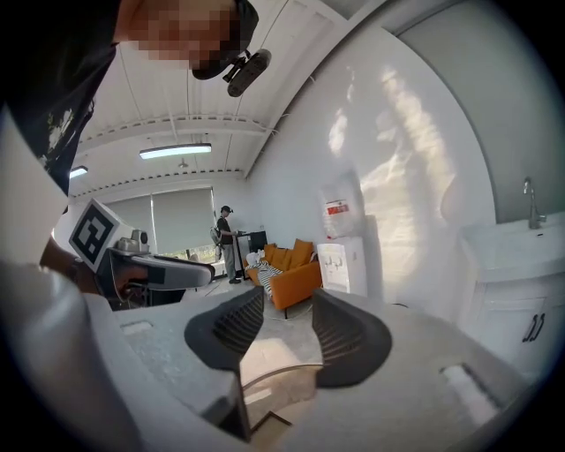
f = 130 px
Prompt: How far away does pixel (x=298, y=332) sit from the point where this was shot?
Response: Estimated at 1.082 m.

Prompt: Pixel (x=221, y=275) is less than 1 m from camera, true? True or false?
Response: False

